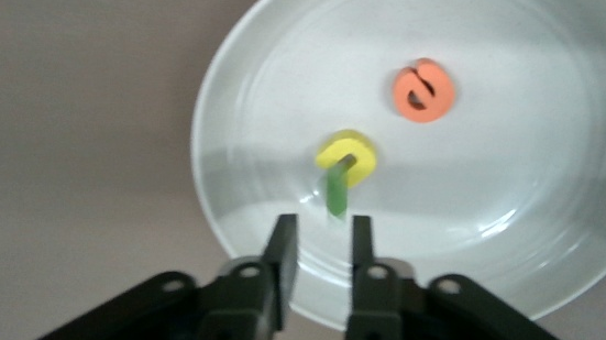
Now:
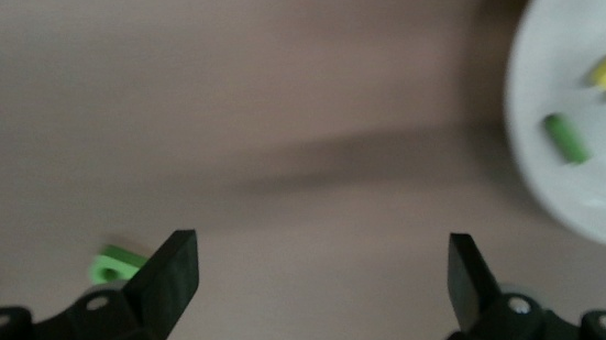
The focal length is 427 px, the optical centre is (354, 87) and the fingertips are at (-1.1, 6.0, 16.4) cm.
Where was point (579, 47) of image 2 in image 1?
[302, 118]
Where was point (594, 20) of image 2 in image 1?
[314, 96]
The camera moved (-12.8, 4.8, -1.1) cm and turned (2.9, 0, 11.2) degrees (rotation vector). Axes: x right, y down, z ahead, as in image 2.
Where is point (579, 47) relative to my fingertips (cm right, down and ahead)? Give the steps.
Same point in image 1: (302, 118)
Lens distortion: small
Corrected for the turn = (302, 118) rotated by (-2.9, 0, -11.2) degrees = (311, 149)
Parallax in x = 311 - 579 = -268 px
Pixels from centre = 311 - 354 = -43 px
Depth = (focal length * move right - pixels from centre * move ahead) / parallax = (427 * (-12.8) - (-43) * (-1.1)) / (-268) = (-5465.6 - 47.3) / (-268) = -5512.9 / (-268) = 20.6 cm
Right of the camera = (x - centre x) * depth / focal length = (579 - 354) * 20.6 / 427 = 10.9 cm
Down from the camera = (y - centre y) * depth / focal length = (47 - 87) * 20.6 / 427 = -1.9 cm
From the fingertips = (right, down, depth) - fingertips = (10.9, -1.9, 20.6) - (-1.1, 6.0, 16.4) = (12.0, -7.9, 4.2) cm
Between the fingers? no
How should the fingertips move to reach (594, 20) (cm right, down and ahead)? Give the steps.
Same point in image 1: (314, 96)
Lens distortion: small
Corrected for the turn = (314, 96) rotated by (-2.9, 0, -11.2) degrees = (319, 125)
Parallax in x = 319 - 594 = -275 px
Pixels from centre = 319 - 354 = -35 px
Depth = (focal length * move right - pixels from centre * move ahead) / parallax = (427 * (-12.8) - (-35) * (-1.1)) / (-275) = (-5465.6 - 38.5) / (-275) = -5504.1 / (-275) = 20.0 cm
Right of the camera = (x - centre x) * depth / focal length = (594 - 354) * 20.0 / 427 = 11.2 cm
Down from the camera = (y - centre y) * depth / focal length = (20 - 87) * 20.0 / 427 = -3.1 cm
From the fingertips = (right, down, depth) - fingertips = (11.2, -3.1, 20.0) - (-1.1, 6.0, 16.4) = (12.3, -9.1, 3.6) cm
Between the fingers? no
